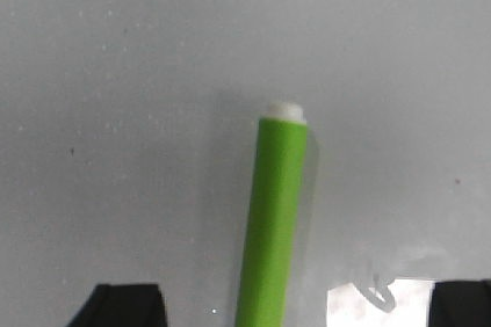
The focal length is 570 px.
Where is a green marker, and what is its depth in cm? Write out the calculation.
Location: (271, 278)
Edge pixels: (240, 281), (286, 286)
Apparent span = sqrt((286 - 240)**2 + (286 - 281)**2) = 46 px
True span ~ 1.5 cm
Depth = focal length * true span / apparent span = 570 * 1.5 / 46 = 18.6 cm
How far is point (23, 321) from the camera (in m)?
0.20
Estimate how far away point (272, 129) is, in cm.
18.0
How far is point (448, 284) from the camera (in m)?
0.11
